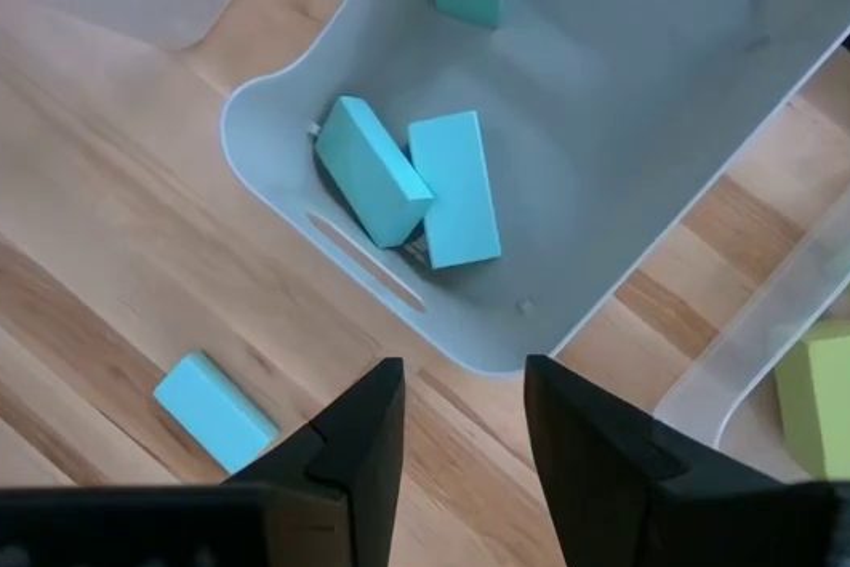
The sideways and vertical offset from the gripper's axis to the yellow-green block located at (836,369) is 15.2 centimeters right and 4.4 centimeters down.
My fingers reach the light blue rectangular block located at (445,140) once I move 0.1 centimeters left, 3.8 centimeters up and 12.4 centimeters forward.
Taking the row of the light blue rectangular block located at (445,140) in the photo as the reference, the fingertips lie below it.
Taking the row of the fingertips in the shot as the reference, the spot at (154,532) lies below it.
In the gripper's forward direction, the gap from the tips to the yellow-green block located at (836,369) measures 8.2 centimeters.
